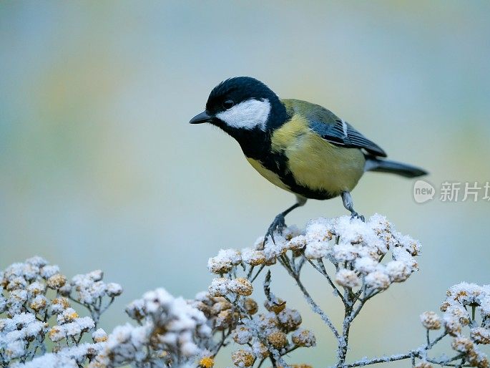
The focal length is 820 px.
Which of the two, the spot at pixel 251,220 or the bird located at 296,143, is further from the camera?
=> It's the spot at pixel 251,220.
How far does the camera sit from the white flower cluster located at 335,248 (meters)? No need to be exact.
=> Maybe 0.30 meters.
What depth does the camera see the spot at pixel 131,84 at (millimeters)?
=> Roughly 579 millimeters from the viewpoint.
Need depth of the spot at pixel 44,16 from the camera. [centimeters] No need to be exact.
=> Roughly 56 centimeters.
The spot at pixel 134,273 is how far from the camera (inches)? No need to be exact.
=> I'd say 22 inches.
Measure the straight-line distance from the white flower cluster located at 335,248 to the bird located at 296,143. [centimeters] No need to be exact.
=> About 11 centimeters, straight-line.
